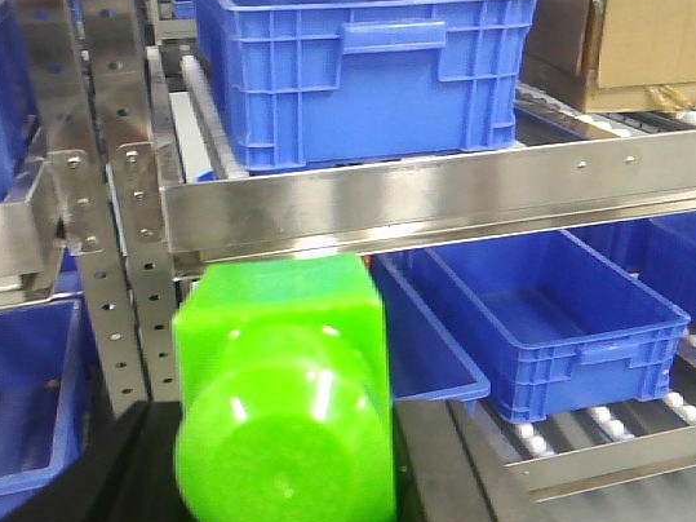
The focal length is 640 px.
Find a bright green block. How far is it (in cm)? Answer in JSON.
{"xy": [286, 467], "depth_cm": 8.4}
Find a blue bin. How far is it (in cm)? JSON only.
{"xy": [337, 70], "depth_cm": 65.7}
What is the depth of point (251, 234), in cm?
67.4
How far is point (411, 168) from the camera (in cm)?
66.2
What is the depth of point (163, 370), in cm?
77.7
